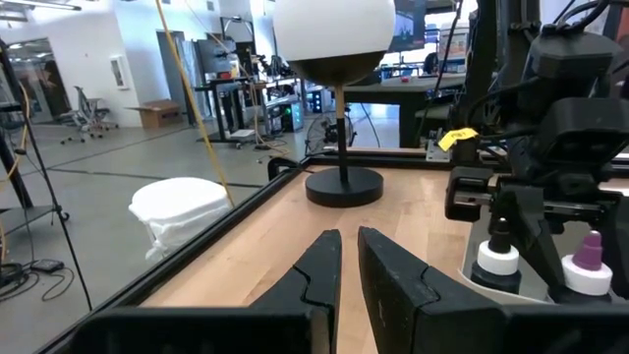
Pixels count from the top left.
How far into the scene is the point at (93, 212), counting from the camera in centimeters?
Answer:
270.0 centimetres
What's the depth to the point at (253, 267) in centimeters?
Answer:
42.3 centimetres
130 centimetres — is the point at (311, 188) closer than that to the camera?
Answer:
yes
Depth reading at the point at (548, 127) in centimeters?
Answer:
25.8 centimetres
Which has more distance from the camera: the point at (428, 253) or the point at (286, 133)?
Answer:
the point at (286, 133)
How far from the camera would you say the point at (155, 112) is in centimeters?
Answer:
566.4 centimetres
